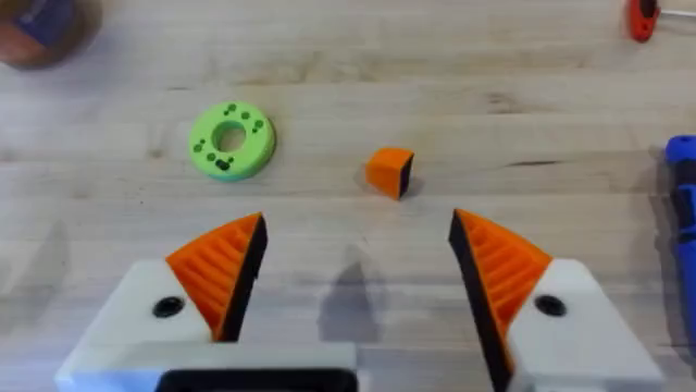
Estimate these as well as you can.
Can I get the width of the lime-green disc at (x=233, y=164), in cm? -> 9.1
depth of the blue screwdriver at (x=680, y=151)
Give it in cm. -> 37.8
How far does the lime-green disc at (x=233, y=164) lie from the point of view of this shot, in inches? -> 16.1
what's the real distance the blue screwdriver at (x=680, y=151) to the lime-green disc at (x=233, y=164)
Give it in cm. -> 43.6
